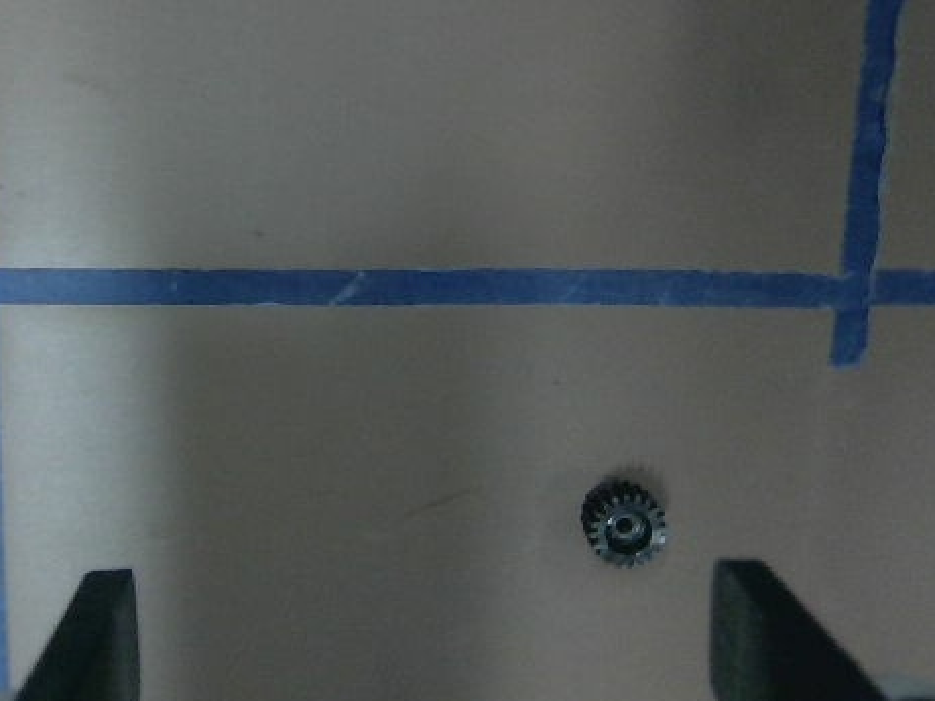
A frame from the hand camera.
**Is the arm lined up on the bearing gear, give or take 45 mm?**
no

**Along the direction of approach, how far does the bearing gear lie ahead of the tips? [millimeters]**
105 mm

